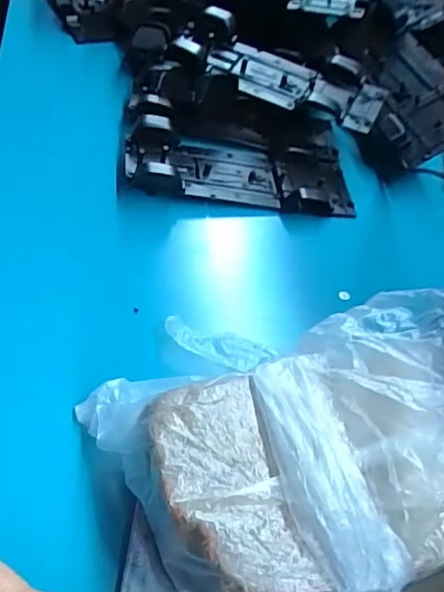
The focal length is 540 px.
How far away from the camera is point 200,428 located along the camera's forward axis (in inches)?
9.85

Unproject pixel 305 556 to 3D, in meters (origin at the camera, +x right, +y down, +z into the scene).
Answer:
(0.036, 0.110, 0.219)

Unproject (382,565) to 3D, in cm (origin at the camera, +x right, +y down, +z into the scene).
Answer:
(6.7, 11.2, 21.9)

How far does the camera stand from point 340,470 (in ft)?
0.771

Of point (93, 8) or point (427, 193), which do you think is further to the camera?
point (93, 8)

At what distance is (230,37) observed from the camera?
0.557 m

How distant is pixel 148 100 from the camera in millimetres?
507

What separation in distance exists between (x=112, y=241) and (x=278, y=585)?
1.699ft

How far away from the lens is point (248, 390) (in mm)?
272

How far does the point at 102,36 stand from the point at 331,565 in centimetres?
62.2

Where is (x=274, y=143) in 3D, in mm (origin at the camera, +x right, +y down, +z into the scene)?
(43, -130, 543)

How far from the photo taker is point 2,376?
28.49 inches

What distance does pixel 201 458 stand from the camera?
0.240 metres

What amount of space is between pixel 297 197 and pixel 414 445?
0.911ft

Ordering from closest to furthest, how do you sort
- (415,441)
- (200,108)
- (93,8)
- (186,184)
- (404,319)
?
(415,441) → (404,319) → (186,184) → (200,108) → (93,8)

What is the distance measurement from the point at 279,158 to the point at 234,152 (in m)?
0.041

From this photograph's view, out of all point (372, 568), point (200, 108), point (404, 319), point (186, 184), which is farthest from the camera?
point (200, 108)

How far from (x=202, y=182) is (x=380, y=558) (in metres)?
0.332

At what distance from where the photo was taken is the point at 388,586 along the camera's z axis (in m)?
0.217

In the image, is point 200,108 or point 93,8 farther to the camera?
point 93,8

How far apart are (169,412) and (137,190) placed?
0.253 m

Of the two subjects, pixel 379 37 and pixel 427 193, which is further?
pixel 379 37

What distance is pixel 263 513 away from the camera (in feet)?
0.748
